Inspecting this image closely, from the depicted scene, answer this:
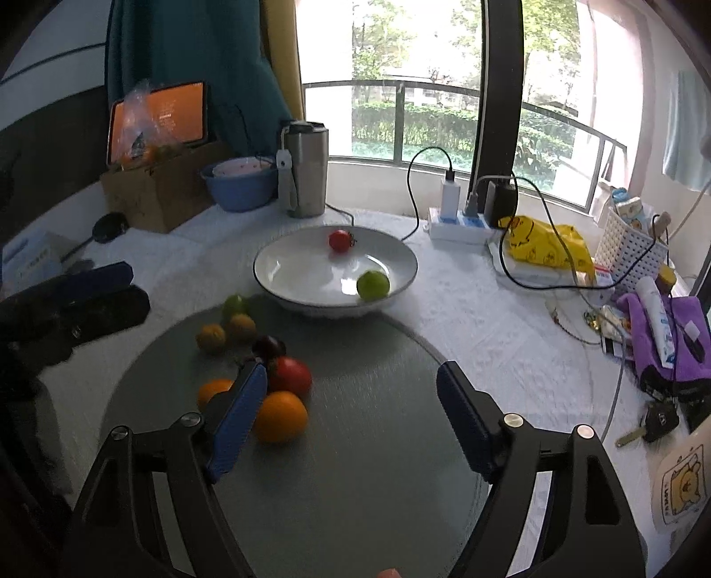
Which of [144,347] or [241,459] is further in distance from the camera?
[144,347]

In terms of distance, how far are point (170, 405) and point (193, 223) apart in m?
0.384

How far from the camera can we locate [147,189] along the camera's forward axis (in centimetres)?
35.7

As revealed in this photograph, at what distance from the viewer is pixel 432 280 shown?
0.314 metres

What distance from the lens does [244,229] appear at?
42.2 cm

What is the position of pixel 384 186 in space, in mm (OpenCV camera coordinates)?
(232, -735, 1823)

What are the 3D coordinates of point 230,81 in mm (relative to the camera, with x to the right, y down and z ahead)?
(-267, -464, 431)

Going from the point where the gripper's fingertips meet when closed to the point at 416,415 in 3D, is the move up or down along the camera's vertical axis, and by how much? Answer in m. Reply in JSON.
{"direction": "down", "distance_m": 0.053}

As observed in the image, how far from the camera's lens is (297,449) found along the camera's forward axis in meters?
0.158

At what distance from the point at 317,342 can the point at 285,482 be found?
12.4 cm

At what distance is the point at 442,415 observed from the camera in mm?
177

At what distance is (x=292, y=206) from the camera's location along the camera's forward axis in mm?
426

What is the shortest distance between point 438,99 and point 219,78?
1573 millimetres

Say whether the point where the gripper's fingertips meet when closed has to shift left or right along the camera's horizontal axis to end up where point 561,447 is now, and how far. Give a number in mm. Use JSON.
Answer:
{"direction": "right", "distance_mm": 60}

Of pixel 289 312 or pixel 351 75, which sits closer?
pixel 289 312

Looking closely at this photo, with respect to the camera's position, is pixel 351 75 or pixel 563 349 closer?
pixel 563 349

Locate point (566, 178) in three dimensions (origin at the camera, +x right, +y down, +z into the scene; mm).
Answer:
(1585, -829, 1416)

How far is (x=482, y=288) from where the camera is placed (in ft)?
0.984

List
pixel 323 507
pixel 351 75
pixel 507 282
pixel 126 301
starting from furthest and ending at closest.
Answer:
pixel 351 75, pixel 507 282, pixel 323 507, pixel 126 301

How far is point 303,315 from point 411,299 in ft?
0.382

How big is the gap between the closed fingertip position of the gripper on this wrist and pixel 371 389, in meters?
0.080

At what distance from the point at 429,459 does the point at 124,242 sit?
0.600 meters

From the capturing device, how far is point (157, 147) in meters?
0.364

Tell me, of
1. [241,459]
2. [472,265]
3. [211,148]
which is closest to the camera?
[241,459]

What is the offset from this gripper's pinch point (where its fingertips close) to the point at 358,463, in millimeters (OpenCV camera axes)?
(4, 74, 22)

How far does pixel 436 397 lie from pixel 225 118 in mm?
678

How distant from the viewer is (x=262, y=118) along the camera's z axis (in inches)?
16.25
